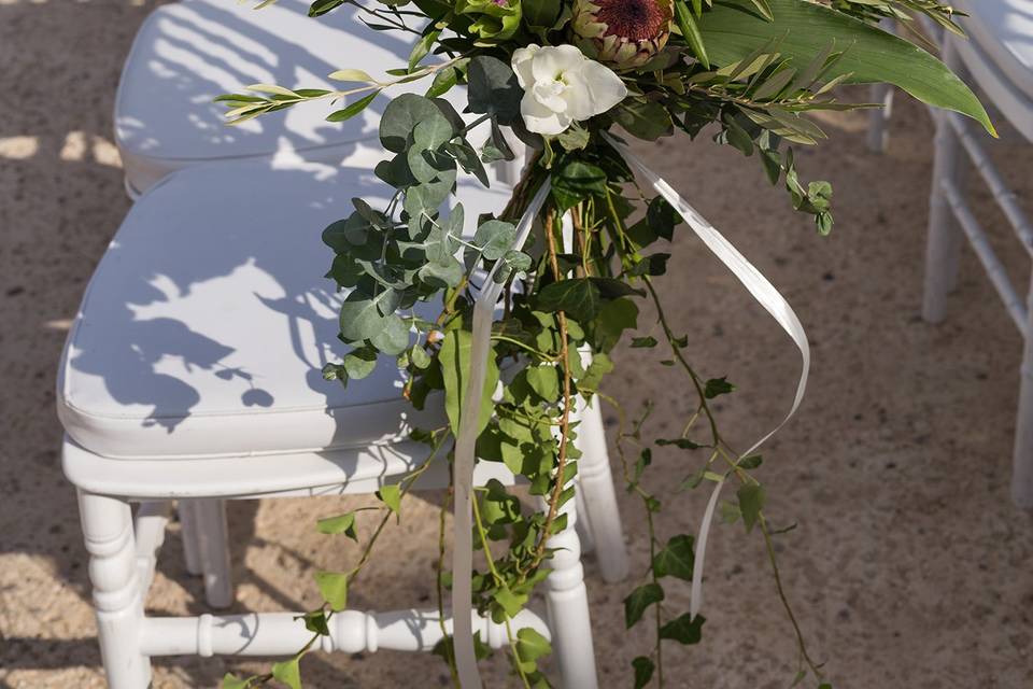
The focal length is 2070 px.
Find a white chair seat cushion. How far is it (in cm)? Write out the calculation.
Location: (229, 323)
Edge pixels: (58, 410), (504, 191)
Size in pixels = √((504 − 58)² + (410 − 191)²) = 497 px
Actual size ≈ 40.7 cm
Distance = focal length × actual size ÷ size in pixels = 2070 × 40.7 ÷ 497 = 169.5 cm
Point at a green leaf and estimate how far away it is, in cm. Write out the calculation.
Location: (460, 375)
Edge pixels: (455, 329), (478, 434)
Size in pixels = √((478 − 455)² + (434 − 329)²) = 107 px
Actual size ≈ 7.9 cm
Distance = focal length × actual size ÷ size in pixels = 2070 × 7.9 ÷ 107 = 152.8 cm
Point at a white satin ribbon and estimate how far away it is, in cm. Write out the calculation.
Location: (762, 296)
Edge pixels: (624, 145), (702, 606)
Size in pixels = √((702 − 624)² + (606 − 145)²) = 468 px
Actual size ≈ 33.7 cm
Distance = focal length × actual size ÷ size in pixels = 2070 × 33.7 ÷ 468 = 149.1 cm
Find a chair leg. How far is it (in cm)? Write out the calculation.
Location: (942, 214)
Edge pixels: (937, 322), (950, 42)
Size in pixels = √((950 − 937)² + (322 − 42)²) = 280 px
Actual size ≈ 34.5 cm
Distance = focal length × actual size ÷ size in pixels = 2070 × 34.5 ÷ 280 = 255.1 cm
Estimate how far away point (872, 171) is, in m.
2.91
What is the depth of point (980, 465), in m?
2.36
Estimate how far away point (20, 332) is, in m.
2.72
